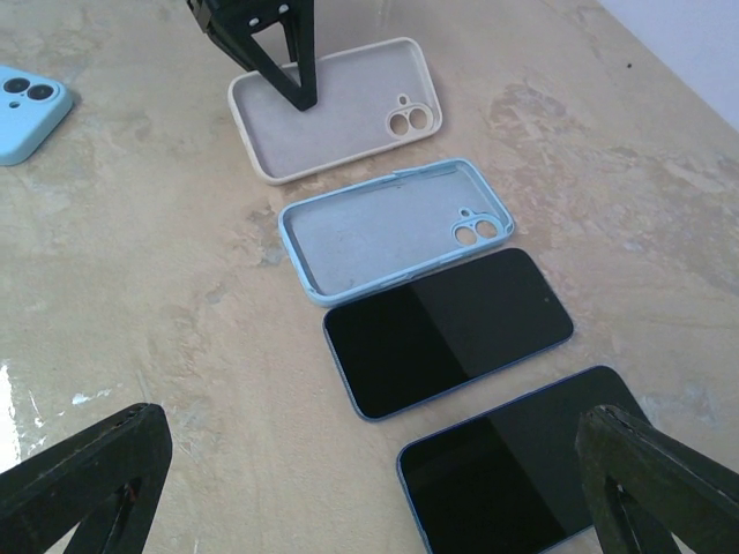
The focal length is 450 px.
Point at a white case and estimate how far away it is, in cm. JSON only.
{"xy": [375, 87], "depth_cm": 34.8}
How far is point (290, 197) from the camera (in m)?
0.31
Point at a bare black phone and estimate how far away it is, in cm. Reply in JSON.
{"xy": [409, 343], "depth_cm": 26.4}
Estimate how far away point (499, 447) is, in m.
0.24
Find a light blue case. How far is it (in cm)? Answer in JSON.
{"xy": [360, 239], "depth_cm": 29.9}
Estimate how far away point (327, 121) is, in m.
0.33
